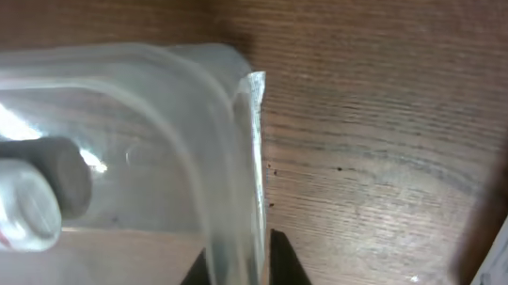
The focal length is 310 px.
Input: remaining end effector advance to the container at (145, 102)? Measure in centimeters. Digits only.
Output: 7.8
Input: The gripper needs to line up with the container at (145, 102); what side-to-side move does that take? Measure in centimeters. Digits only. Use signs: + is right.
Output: -4.6
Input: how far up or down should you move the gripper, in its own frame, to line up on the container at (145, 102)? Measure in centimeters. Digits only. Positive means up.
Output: 2.4
